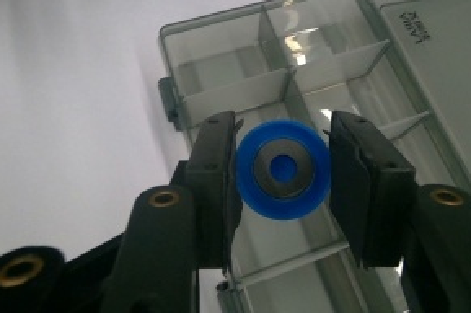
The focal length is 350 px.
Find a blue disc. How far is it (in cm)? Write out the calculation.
Location: (302, 163)
Edge pixels: (283, 121), (283, 219)
Span in the image = 219 - 121 = 98 px
True span ~ 2.5 cm
Distance = focal length * true span / span in the image = 350 * 2.5 / 98 = 8.9 cm
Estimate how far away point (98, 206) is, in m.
0.20
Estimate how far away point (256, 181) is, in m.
0.09
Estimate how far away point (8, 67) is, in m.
0.24
